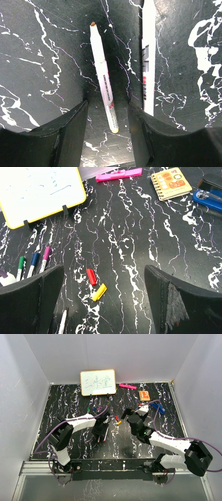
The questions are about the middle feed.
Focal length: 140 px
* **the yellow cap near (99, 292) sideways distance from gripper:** Left: 2 cm.
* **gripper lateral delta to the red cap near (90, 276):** Left: 4 cm.
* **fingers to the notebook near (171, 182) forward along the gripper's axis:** 30 cm.
